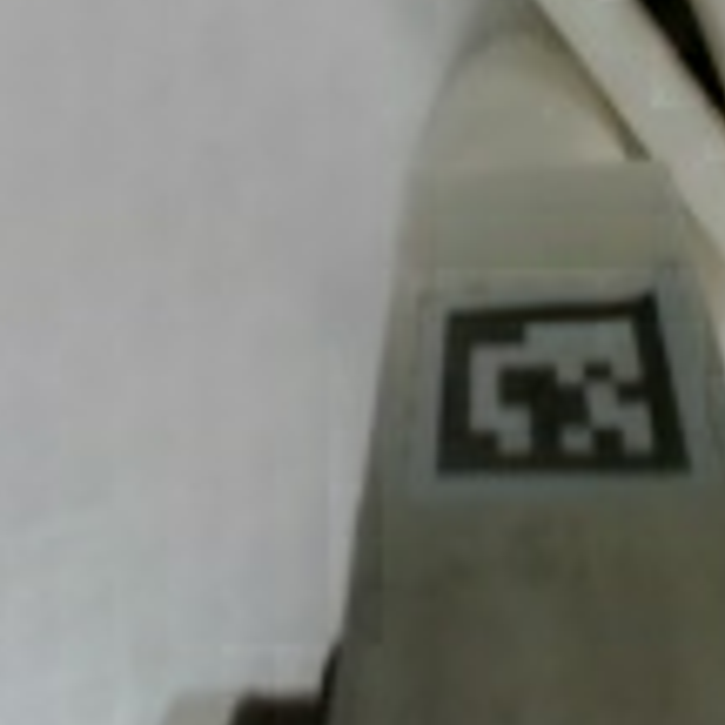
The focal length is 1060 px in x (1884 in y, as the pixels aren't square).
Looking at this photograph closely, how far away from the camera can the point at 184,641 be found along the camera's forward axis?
0.15 m

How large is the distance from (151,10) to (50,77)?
0.052ft

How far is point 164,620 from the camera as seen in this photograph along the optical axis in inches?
6.07

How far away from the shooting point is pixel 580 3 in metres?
0.12

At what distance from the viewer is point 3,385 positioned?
16.8cm

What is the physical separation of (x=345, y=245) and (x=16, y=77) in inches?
1.94

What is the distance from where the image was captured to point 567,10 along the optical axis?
125 mm

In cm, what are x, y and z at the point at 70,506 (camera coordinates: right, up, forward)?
(-4.3, -1.2, 16.6)

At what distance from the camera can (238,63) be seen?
0.520 ft

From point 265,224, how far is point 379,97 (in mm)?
21

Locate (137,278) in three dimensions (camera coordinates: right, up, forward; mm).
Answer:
(-33, 7, 165)

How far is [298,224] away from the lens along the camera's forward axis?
163 millimetres

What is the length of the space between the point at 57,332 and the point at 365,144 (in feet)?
0.16

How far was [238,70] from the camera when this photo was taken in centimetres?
15.9

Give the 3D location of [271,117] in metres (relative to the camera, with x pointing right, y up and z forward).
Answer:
(-0.013, 0.021, 0.160)

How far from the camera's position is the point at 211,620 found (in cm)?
15.2

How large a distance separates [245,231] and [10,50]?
0.04m

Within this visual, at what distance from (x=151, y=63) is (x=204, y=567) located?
42mm
